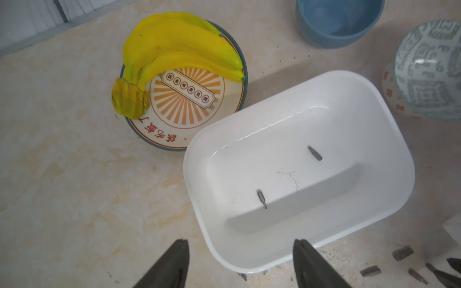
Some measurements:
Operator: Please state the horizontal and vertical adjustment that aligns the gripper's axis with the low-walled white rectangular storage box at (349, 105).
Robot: Right 0.141 m, up 0.045 m.
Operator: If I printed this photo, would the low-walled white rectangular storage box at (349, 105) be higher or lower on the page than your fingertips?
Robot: Higher.
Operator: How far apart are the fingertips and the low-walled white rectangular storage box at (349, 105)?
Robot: Approximately 0.202 m.
